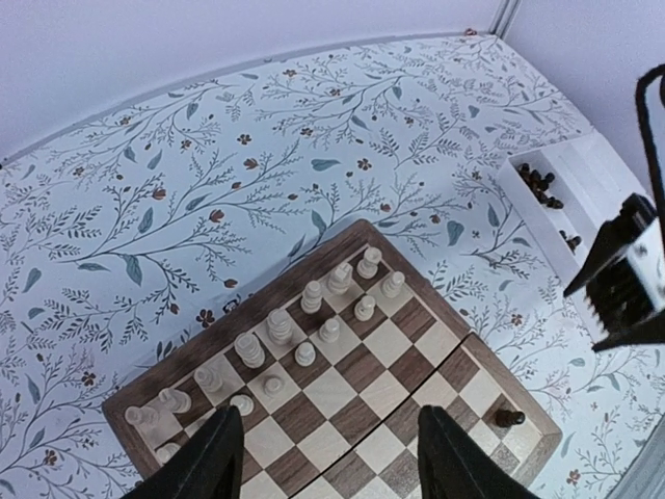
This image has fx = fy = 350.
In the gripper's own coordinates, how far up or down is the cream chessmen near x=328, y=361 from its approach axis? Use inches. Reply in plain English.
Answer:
The gripper should go 4.2 inches down.
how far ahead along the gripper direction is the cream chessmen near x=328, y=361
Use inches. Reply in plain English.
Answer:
Around 5.4 inches to go.
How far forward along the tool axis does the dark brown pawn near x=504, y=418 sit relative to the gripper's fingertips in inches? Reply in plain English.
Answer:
3.9 inches from the fingertips.
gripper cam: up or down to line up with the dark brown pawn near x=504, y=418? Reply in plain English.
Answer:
Down, as the camera sees it.
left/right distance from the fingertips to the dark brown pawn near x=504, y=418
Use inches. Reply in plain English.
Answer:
5.8 inches to the right, roughly.
